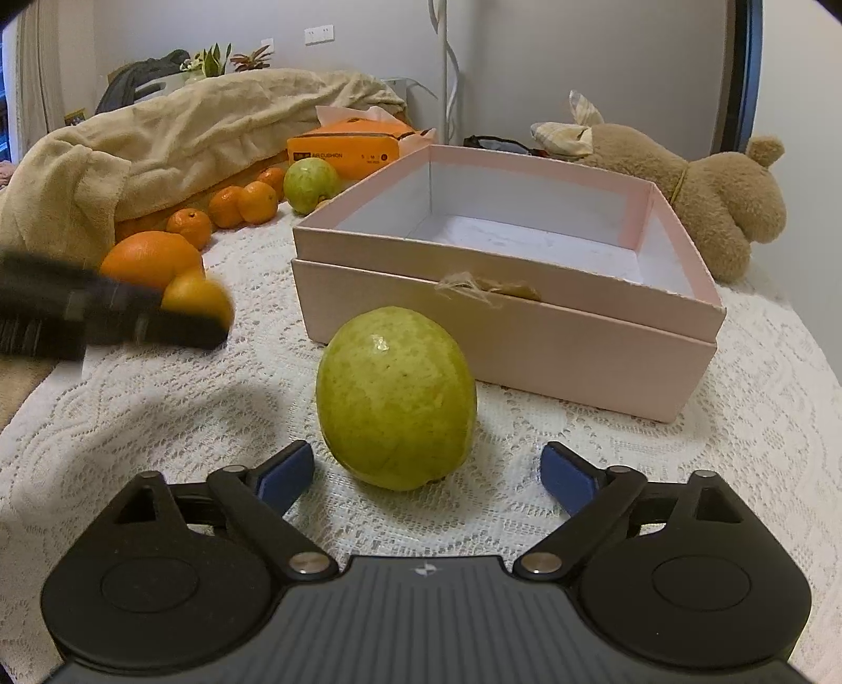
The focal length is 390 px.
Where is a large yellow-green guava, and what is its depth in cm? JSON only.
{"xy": [396, 398], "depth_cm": 10.6}
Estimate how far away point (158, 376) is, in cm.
18.8
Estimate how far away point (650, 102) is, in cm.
126.4
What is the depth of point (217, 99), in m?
0.36
